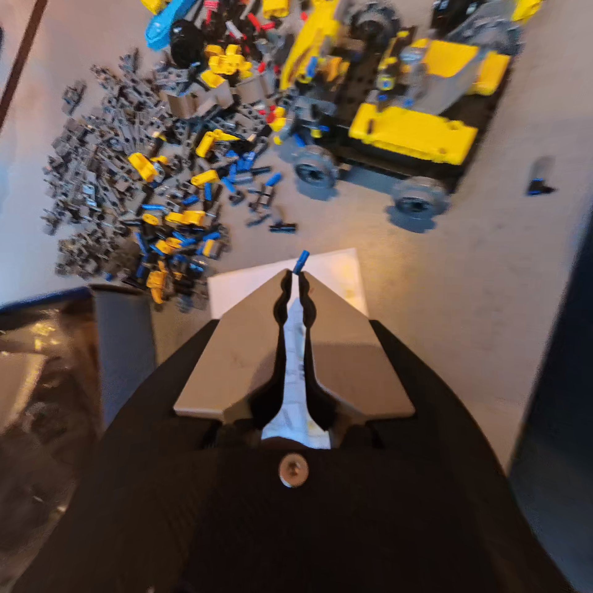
1. How much distance separates the camera from the surface at (278, 88) (metres)? Number only.
0.223
2. The surface at (278, 88) from the surface at (533, 523), distance (metres)? Number only.
0.415
3. What depth does the camera see the surface at (15, 472) at (metres)? Number only.
0.164
